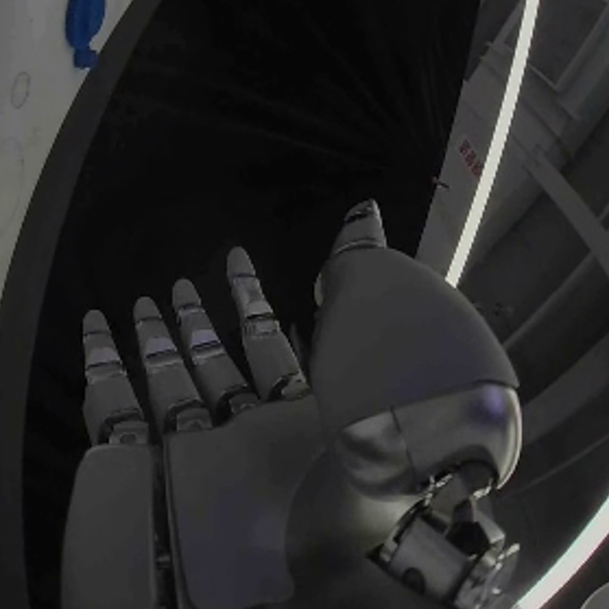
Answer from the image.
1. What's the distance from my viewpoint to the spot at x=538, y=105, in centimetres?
165.1
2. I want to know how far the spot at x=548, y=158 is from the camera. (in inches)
64.1
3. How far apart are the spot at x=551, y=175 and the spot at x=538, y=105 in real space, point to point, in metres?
0.608
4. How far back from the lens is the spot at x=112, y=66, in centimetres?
33.3
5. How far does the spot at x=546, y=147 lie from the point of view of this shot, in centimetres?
161.4
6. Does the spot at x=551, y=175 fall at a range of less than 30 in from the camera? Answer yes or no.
no
